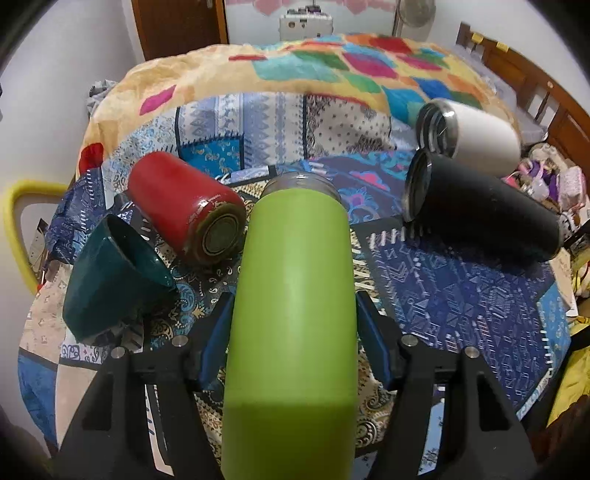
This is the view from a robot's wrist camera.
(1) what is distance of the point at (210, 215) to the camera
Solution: 0.127 meters
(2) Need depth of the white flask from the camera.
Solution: 0.155 meters
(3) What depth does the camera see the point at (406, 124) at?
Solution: 0.434 meters
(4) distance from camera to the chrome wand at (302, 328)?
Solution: I don't see any chrome wand in this image.
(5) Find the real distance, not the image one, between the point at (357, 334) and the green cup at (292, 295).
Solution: 0.037 meters
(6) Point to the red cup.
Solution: (180, 201)
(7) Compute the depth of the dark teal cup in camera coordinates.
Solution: 0.095 meters
